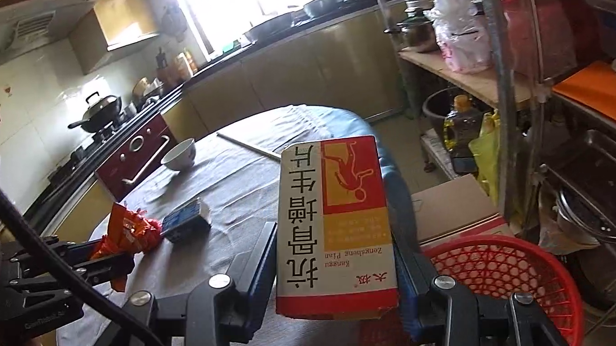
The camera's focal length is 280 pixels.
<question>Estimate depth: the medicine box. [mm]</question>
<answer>102</answer>
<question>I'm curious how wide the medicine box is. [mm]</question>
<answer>43</answer>
